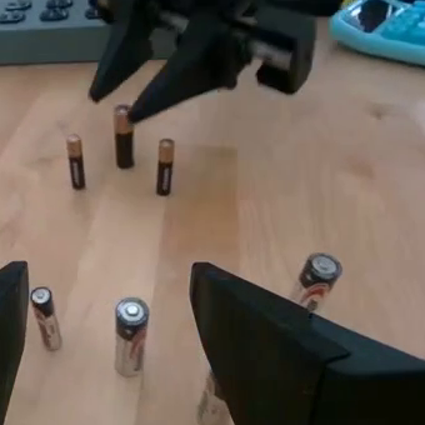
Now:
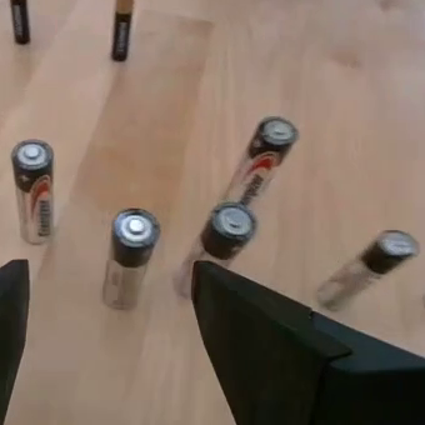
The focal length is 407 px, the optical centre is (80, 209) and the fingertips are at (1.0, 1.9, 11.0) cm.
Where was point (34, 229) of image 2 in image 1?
[131, 366]
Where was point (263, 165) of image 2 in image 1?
[316, 293]
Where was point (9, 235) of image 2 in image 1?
[106, 371]
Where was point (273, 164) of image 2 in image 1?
[324, 291]
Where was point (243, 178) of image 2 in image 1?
[300, 302]
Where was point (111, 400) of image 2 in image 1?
out of view
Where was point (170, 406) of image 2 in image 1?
out of view
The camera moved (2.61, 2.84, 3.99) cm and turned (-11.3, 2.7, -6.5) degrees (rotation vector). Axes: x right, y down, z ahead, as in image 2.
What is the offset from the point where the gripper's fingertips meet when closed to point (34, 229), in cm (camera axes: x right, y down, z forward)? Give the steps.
Same point in image 1: (131, 366)
Lens distortion: small
Corrected for the turn = (131, 366) rotated by (11.3, -2.7, 6.5) degrees = (97, 282)
Disparity in x = 97 − 34 = 63 px
Pixels from centre = 97 − 80 = 17 px
Depth = (focal length × move right − pixels from centre × move ahead) / disparity = (407 × 2.61 − 17 × 3.99) / 63 = (1062.27 − 67.83) / 63 = 994.44 / 63 = 15.8 cm
Right of the camera = (x − centre x) × depth / focal length = (34 − 80) × 15.8 / 407 = -1.8 cm
Down from the camera = (y − centre y) × depth / focal length = (229 − 209) × 15.8 / 407 = 0.8 cm
From the fingertips = (right, down, depth) − fingertips = (-1.8, 0.8, 15.8) − (1.0, 1.9, 11.0) = (-2.8, -1.1, 4.8) cm
Between the fingers? no
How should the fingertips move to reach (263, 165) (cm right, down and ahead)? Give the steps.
Same point in image 1: (316, 293)
Lens distortion: small
Corrected for the turn = (316, 293) rotated by (11.3, -2.7, 6.5) degrees = (279, 234)
Disparity in y = 234 − 165 = 69 px
Pixels from centre = 234 − 209 = 25 px
Depth = (focal length × move down − pixels from centre × move ahead) / disparity = (407 × 2.84 − 25 × 3.99) / 69 = (1155.88 − 99.75) / 69 = 1056.13 / 69 = 15.3 cm
Right of the camera = (x − centre x) × depth / focal length = (263 − 80) × 15.3 / 407 = 6.9 cm
Down from the camera = (y − centre y) × depth / focal length = (165 − 209) × 15.3 / 407 = -1.7 cm
From the fingertips = (right, down, depth) − fingertips = (6.9, -1.7, 15.3) − (1.0, 1.9, 11.0) = (5.9, -3.6, 4.3) cm
Between the fingers? no
